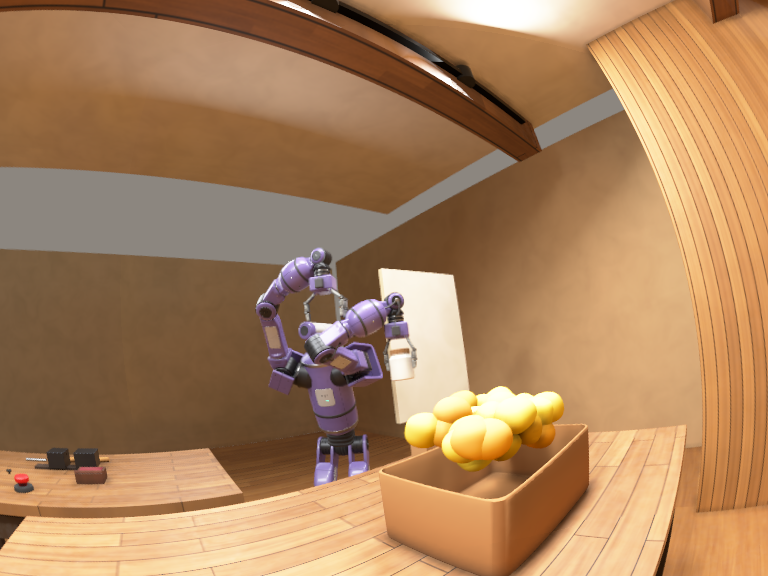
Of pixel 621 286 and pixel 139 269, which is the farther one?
pixel 139 269

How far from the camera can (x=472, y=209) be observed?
3932 mm

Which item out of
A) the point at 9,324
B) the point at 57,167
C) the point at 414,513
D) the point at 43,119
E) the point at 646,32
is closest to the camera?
the point at 414,513

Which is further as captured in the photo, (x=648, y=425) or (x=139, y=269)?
(x=139, y=269)

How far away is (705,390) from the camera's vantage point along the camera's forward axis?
117.0cm

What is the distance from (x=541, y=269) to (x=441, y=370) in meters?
1.902

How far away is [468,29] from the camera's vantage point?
65.37 inches

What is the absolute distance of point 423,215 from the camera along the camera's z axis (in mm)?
4604

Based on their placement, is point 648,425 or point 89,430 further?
point 89,430

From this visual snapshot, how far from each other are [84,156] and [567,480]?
3.806 m

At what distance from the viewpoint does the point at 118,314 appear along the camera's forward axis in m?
4.116

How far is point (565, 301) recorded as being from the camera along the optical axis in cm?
297.7

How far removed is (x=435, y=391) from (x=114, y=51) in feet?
9.731

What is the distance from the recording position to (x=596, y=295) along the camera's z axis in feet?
8.919

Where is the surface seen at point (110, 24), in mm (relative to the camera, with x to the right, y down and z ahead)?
(-1592, -1533, 1038)

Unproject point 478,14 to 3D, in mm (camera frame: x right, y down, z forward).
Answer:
(584, -1691, 1533)

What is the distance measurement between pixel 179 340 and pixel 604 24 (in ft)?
20.991

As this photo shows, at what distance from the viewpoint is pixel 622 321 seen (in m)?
2.498

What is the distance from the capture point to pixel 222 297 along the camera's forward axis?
531.8cm

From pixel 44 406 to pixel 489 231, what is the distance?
22.415 feet

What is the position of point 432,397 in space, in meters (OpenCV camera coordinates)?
(0.284, 0.640, 1.878)

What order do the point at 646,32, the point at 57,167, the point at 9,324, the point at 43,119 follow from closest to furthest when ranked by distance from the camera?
the point at 646,32 < the point at 43,119 < the point at 57,167 < the point at 9,324

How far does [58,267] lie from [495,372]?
21.550 ft
